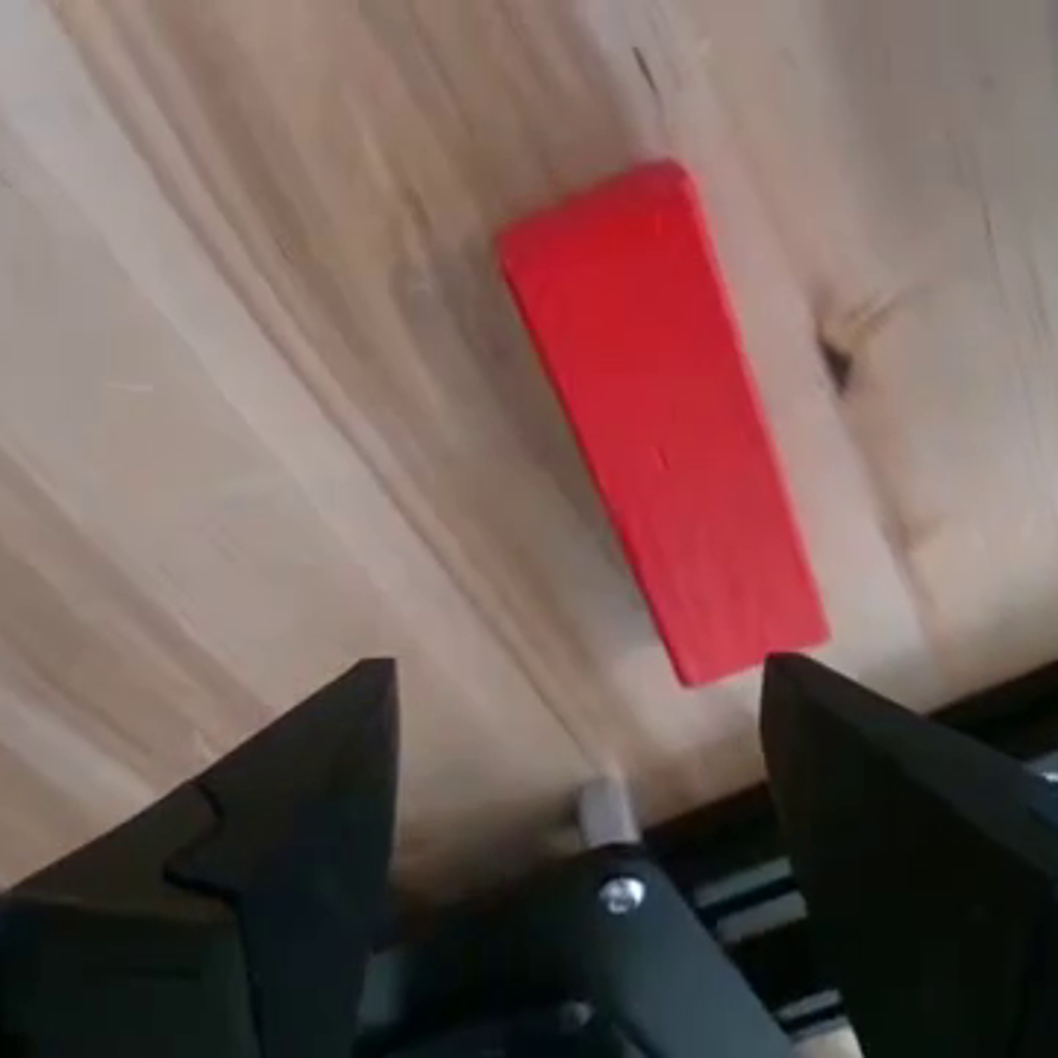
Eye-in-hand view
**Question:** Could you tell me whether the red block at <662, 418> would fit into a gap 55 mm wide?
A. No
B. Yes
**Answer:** B

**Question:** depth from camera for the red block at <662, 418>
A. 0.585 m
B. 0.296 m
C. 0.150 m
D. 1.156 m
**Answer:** C

